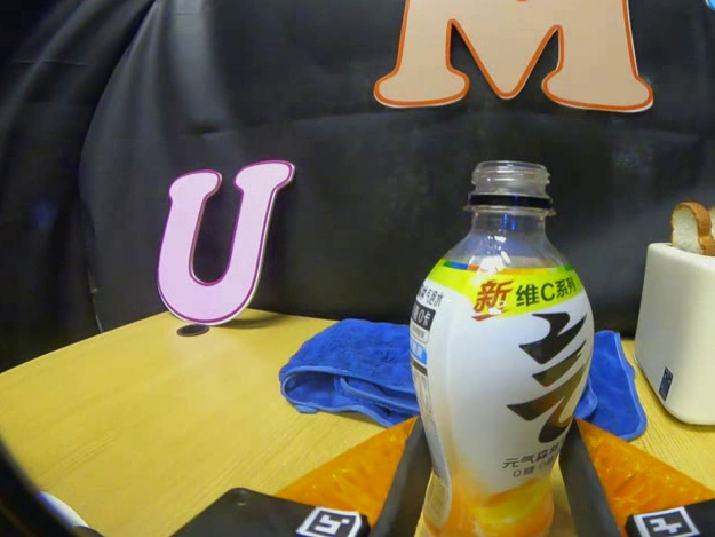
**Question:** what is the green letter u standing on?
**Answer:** the letter u is actually pink, not green, and it's standing on the wooden table.

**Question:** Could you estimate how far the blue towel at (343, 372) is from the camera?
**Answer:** The camera is 29.4 centimeters from the blue towel at (343, 372).

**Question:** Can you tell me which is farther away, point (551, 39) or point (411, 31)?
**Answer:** Point (411, 31) is the farther one.

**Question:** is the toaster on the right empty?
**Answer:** no, there's bread in it

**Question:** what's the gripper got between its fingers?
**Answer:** it's holding a plastic drink bottle with a white, yellow and orange label.

